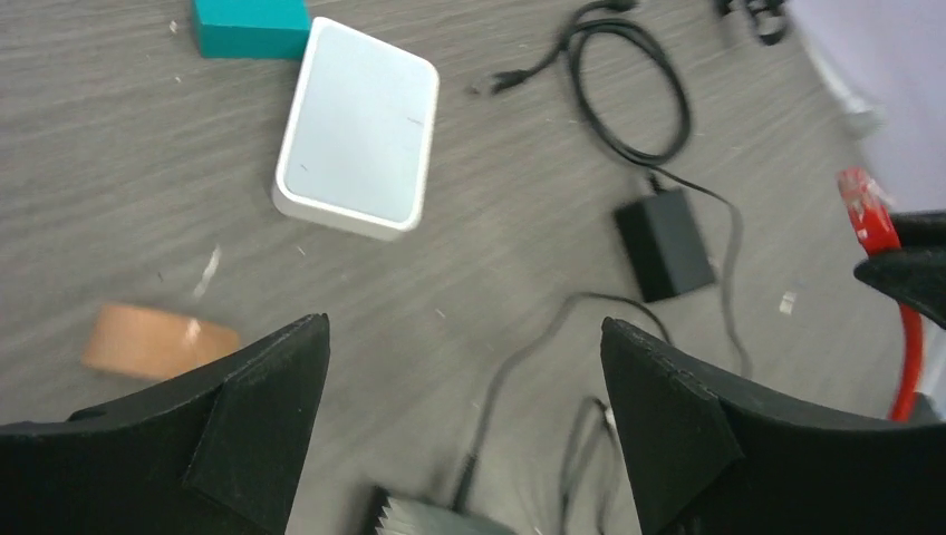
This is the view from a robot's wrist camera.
Q1. Estimate how far from the lens the black power brick at (x=665, y=247) is. Report lengths in cm. Answer in a sentence.
A1. It's about 31.4 cm away.

Q2. How wide is the black power brick at (x=665, y=247), for grasping purposes? Report lengths in cm. Answer in a sentence.
A2. It measures about 5.0 cm.

